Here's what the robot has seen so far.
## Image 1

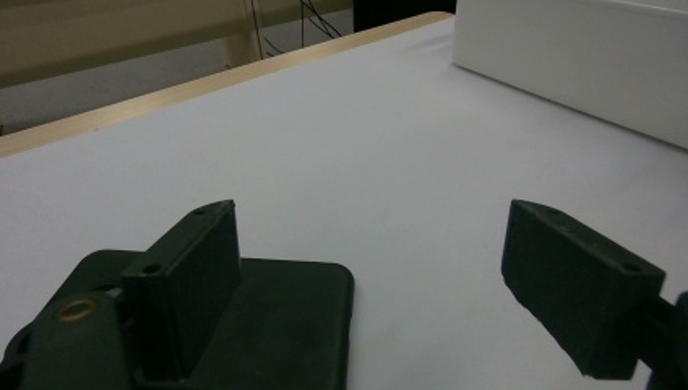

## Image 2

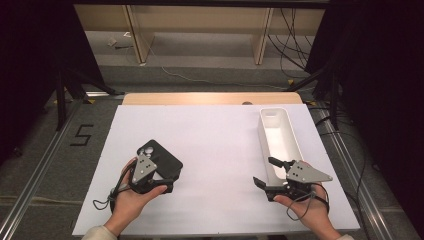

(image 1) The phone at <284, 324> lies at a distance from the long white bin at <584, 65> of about 0.328 metres.
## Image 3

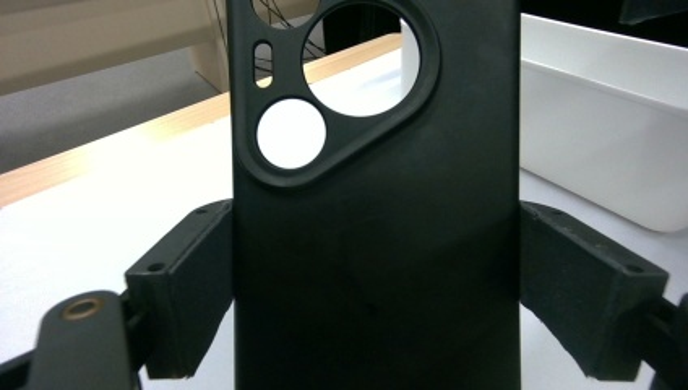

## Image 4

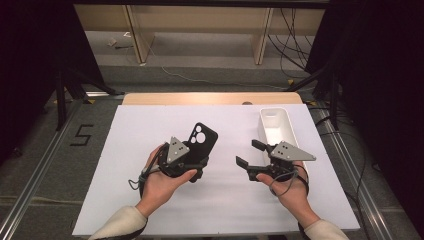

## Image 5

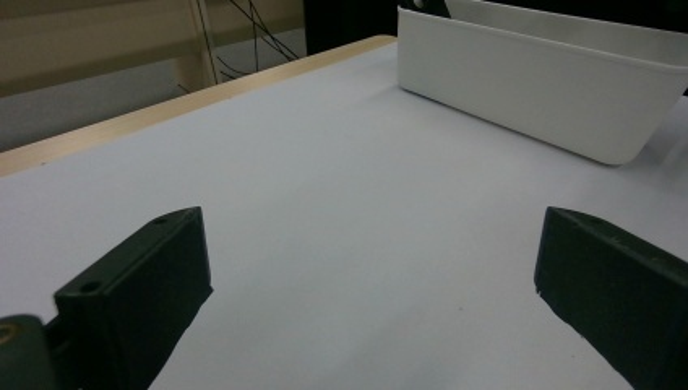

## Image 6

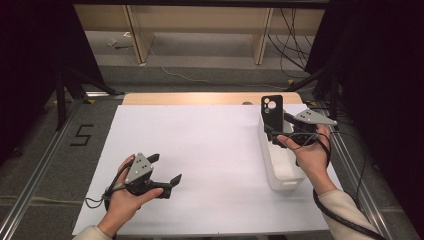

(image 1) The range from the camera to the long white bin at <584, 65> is 0.307 metres.
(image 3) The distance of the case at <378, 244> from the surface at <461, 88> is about 0.041 metres.
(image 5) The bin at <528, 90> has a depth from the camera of 0.337 metres.
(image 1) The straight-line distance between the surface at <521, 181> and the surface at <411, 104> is 0.140 metres.
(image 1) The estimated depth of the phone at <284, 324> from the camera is 0.180 metres.
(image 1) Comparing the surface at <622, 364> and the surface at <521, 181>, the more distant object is the surface at <521, 181>.
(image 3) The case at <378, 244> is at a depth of 0.085 metres.
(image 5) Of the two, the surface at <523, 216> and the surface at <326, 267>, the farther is the surface at <523, 216>.
